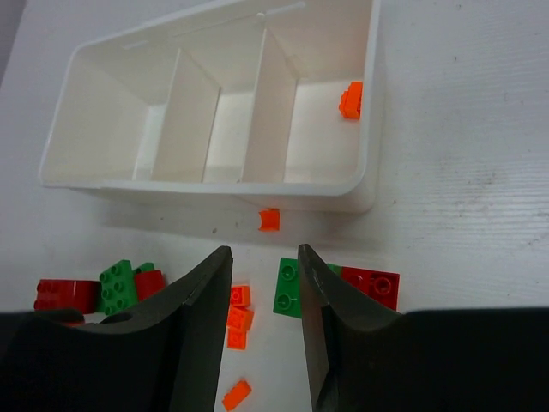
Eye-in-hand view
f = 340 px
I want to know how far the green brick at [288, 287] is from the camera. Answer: About 18.7 cm.
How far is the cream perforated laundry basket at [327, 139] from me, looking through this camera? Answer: No cream perforated laundry basket in view.
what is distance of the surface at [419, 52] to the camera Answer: About 26.3 cm.
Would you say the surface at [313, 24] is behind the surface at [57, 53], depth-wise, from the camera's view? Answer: No.
